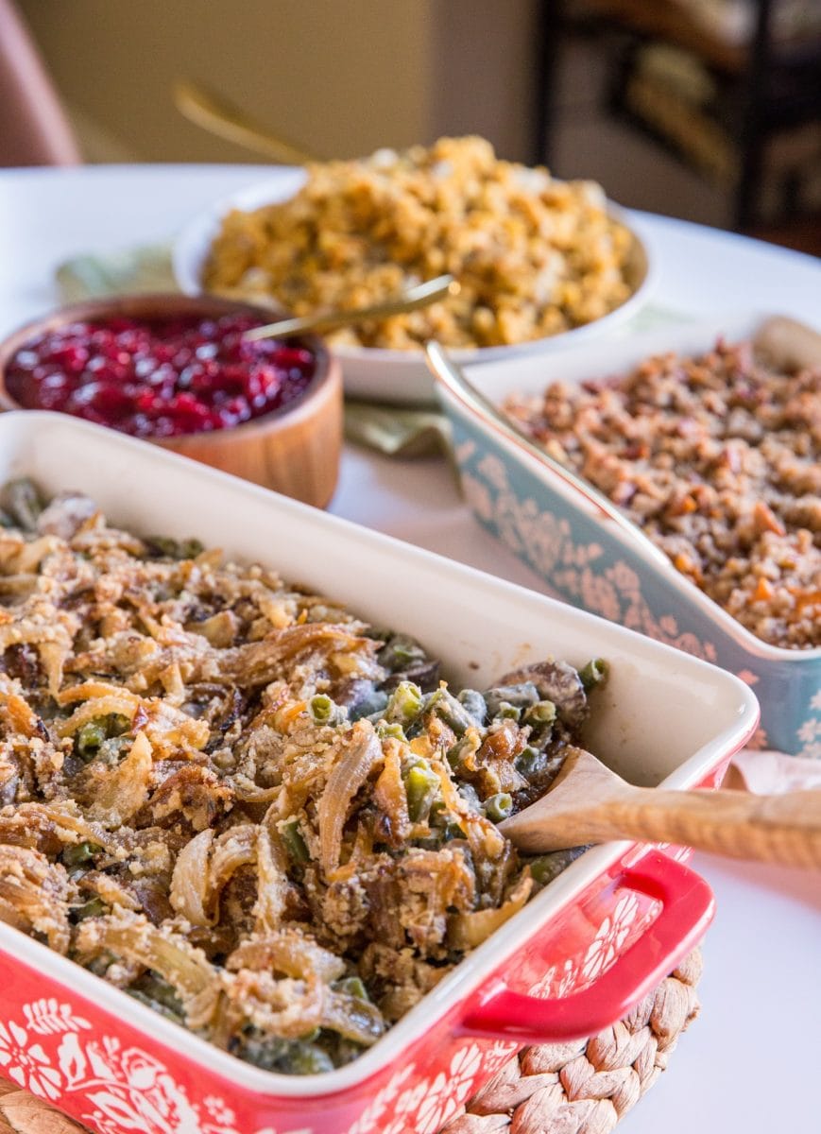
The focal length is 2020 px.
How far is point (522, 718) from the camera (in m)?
0.777
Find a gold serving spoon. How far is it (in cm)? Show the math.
Position in the image: (358, 314)
Endpoints: (245, 339), (458, 287)
Span in pixels = sqrt((458 - 245)^2 + (339 - 287)^2) = 219 px
Physical span ≈ 11.5 cm
Distance = focal length * physical span / span in pixels = 2020 * 11.5 / 219 = 106.1 cm
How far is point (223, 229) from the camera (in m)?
1.182
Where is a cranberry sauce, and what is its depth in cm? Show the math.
Position in the image: (160, 373)
Endpoints: (6, 373), (312, 373)
Span in pixels = 312 - 6 = 306 px
Physical span ≈ 14.8 cm
Distance = focal length * physical span / span in pixels = 2020 * 14.8 / 306 = 97.7 cm
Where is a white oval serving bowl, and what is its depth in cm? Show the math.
Position in the image: (400, 364)
Endpoints: (171, 259), (624, 323)
Span in pixels = sqrt((624 - 171)^2 + (323 - 259)^2) = 457 px
Physical span ≈ 24.4 cm
Distance = focal length * physical span / span in pixels = 2020 * 24.4 / 457 = 107.9 cm
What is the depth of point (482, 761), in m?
0.760
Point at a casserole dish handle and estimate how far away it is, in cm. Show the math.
Position in the image: (619, 975)
Endpoints: (471, 1034), (709, 889)
Span in pixels = sqrt((709 - 471)^2 + (1034 - 889)^2) = 279 px
Physical span ≈ 9.6 cm
Distance = focal length * physical span / span in pixels = 2020 * 9.6 / 279 = 69.5 cm
